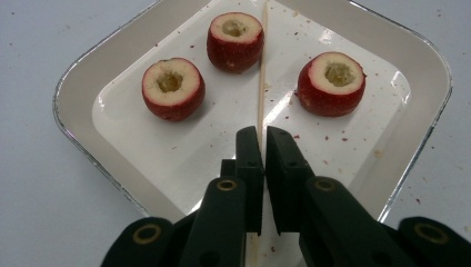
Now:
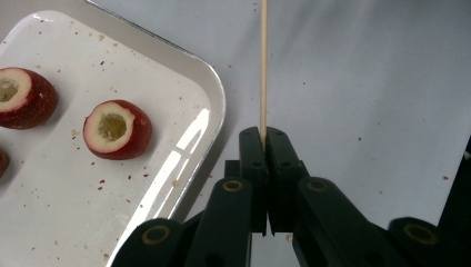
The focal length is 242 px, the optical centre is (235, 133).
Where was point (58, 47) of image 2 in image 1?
[254, 16]
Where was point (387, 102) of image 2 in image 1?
out of view
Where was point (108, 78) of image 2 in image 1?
[302, 46]
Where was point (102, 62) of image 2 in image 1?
[296, 33]
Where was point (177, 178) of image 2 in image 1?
[380, 149]
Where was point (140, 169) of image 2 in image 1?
[338, 132]
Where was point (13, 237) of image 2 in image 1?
[196, 176]
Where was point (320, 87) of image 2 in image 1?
out of view
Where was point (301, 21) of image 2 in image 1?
out of view
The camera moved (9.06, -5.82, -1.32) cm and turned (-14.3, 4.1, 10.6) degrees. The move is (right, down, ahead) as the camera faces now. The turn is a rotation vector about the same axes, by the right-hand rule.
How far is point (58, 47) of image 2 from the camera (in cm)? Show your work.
Match in image 1: (254, 16)
Lens distortion: small
Corrected for the turn = (254, 16) rotated by (14.3, -4.1, -10.6) degrees = (207, -71)
Parallax in x = 207 - 58 = 149 px
Pixels from centre = 207 - 235 = -28 px
Depth = (focal length · move right - pixels from centre · move ahead) / parallax = (242 · 9.06 - (-28) · (-1.32)) / 149 = (2192.52 - 36.96) / 149 = 2155.56 / 149 = 14.5 cm
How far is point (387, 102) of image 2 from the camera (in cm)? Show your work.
Match in image 1: out of view, so can't triangulate
Estimated depth ≈ 14.1 cm
